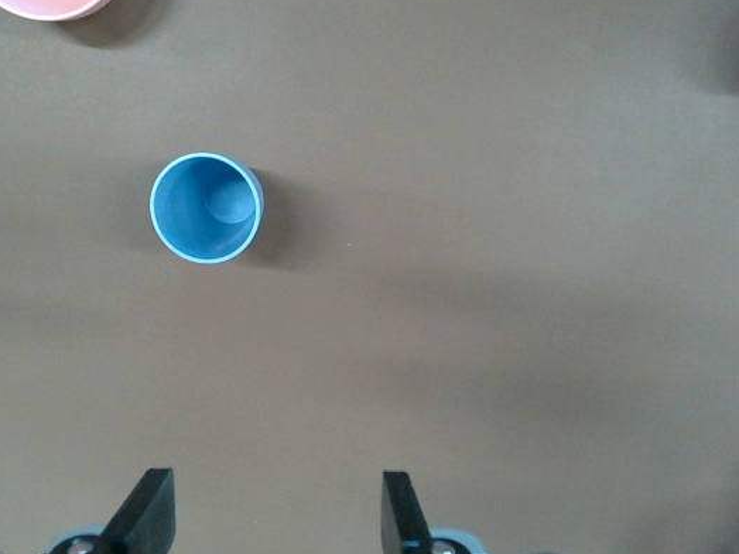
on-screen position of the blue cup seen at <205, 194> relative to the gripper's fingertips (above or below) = above
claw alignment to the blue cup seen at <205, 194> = 0.086 meters to the left; 0.115 meters up
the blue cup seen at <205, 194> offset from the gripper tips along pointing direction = 0.341 meters
